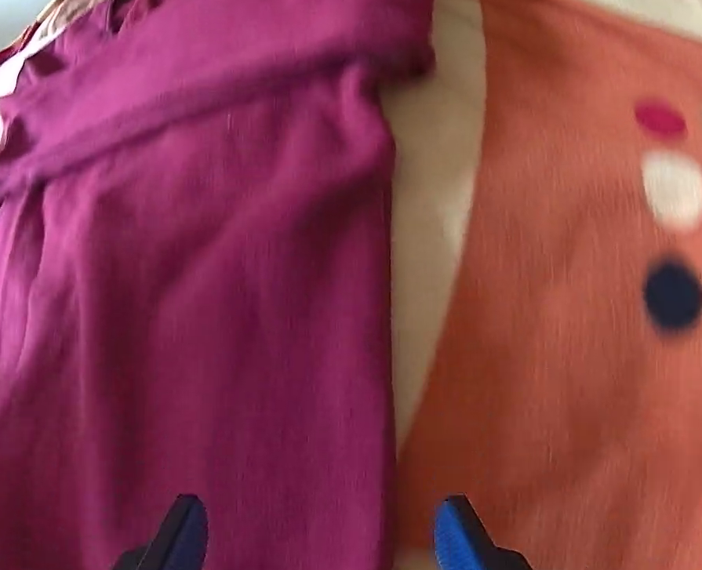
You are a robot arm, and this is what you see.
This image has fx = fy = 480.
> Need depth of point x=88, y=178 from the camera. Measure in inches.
11.0 in
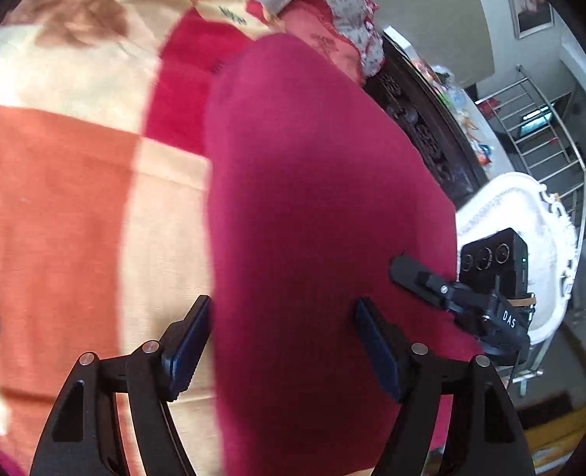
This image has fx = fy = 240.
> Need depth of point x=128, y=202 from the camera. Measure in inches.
3.9 in
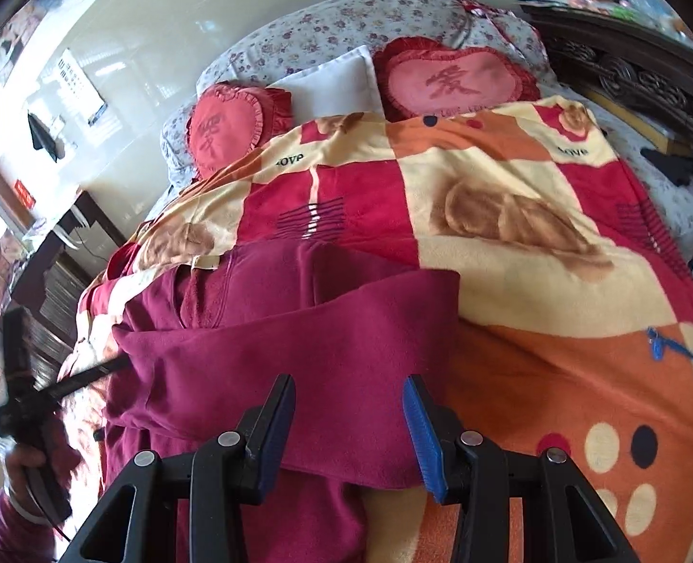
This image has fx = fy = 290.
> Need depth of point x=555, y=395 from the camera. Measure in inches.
6.7 in
